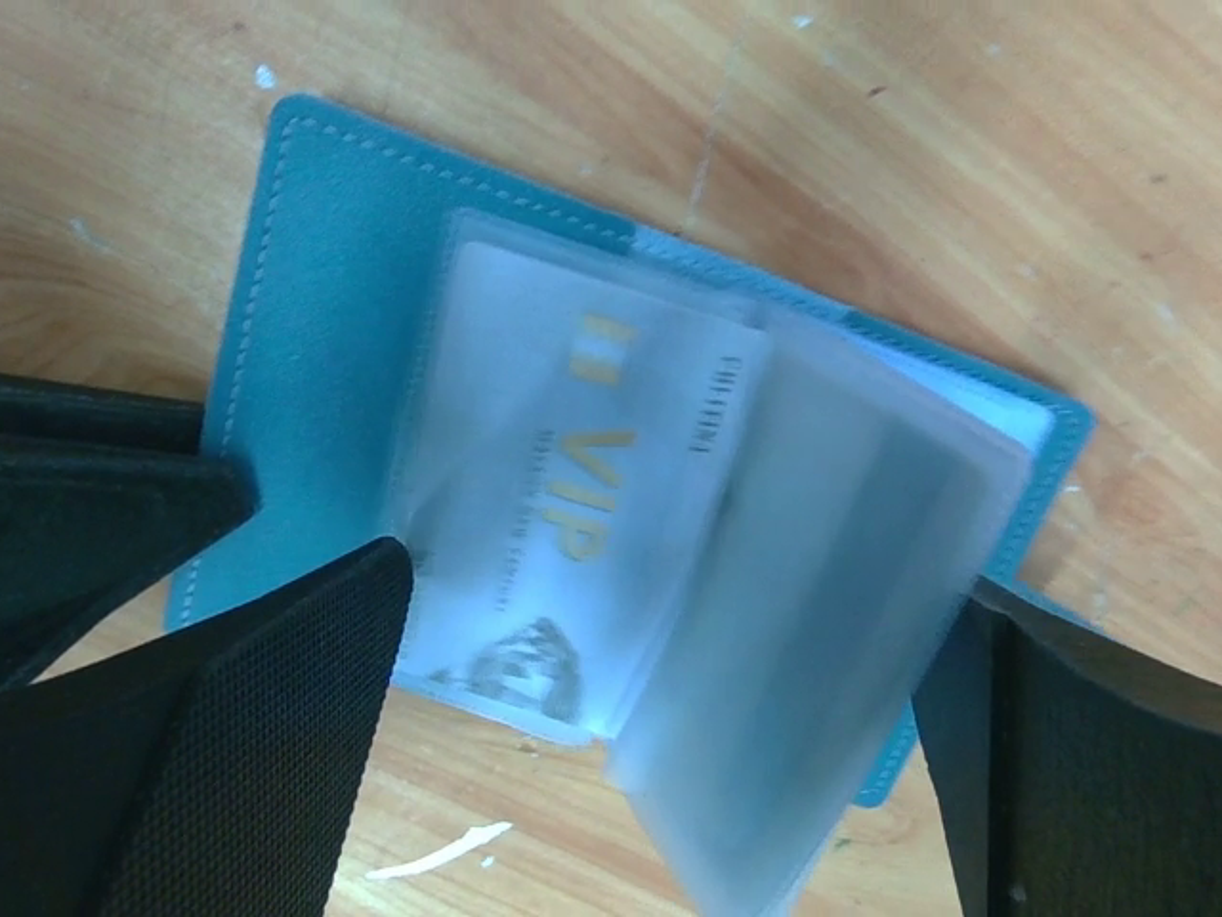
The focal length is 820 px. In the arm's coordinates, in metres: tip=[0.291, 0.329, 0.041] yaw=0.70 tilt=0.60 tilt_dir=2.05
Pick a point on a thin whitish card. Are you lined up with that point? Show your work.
Thin whitish card: at (592, 377)
Going straight down, the gripper lands at: (649, 557)
Offset right in the image ≈ -0.009 m
Offset up in the image ≈ 0.034 m
Image right, in the arm's axes = (cos(yaw), sin(yaw)) = (cos(0.70), sin(0.70)) = (0.765, 0.644)
Image up, in the arm's axes = (-sin(yaw), cos(yaw)) = (-0.644, 0.765)
Move = offset right · image right + offset up · image up = -0.009 · (0.765, 0.644) + 0.034 · (-0.644, 0.765) = (-0.029, 0.020) m
Goal = tip + move = (0.291, 0.329) + (-0.029, 0.020) = (0.262, 0.349) m
Distance to move = √((-0.029)² + 0.020²) = 0.035 m
Lined up (within 0.02 m)? 0.035 ≥ 0.02, so no
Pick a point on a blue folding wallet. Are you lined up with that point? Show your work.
Blue folding wallet: at (361, 191)
Going straight down, the gripper lands at: (649, 557)
Offset right in the image ≈ -0.046 m
Offset up in the image ≈ 0.065 m
Image right, in the arm's axes = (cos(yaw), sin(yaw)) = (cos(0.70), sin(0.70)) = (0.765, 0.644)
Image up, in the arm's axes = (-sin(yaw), cos(yaw)) = (-0.644, 0.765)
Move = offset right · image right + offset up · image up = -0.046 · (0.765, 0.644) + 0.065 · (-0.644, 0.765) = (-0.077, 0.020) m
Goal = tip + move = (0.291, 0.329) + (-0.077, 0.020) = (0.214, 0.349) m
Distance to move = √((-0.077)² + 0.020²) = 0.080 m
Lined up (within 0.02 m)? 0.080 ≥ 0.02, so no
